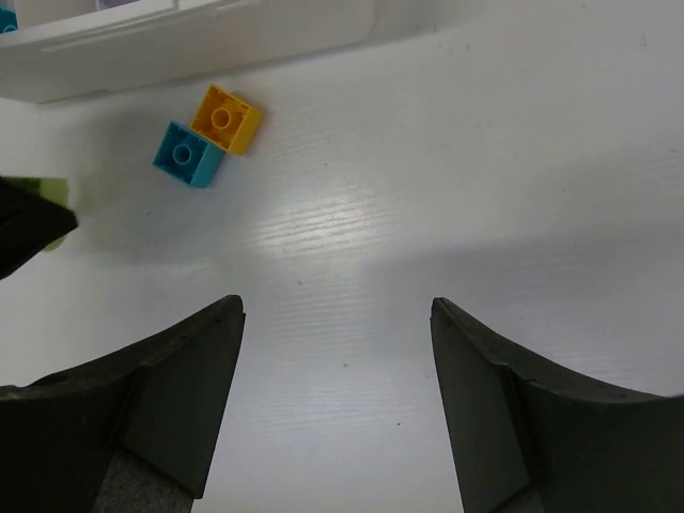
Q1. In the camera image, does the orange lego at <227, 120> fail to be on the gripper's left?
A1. no

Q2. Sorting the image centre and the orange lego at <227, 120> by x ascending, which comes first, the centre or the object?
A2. the object

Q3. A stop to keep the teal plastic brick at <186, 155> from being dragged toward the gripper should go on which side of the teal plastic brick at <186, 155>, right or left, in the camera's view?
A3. right

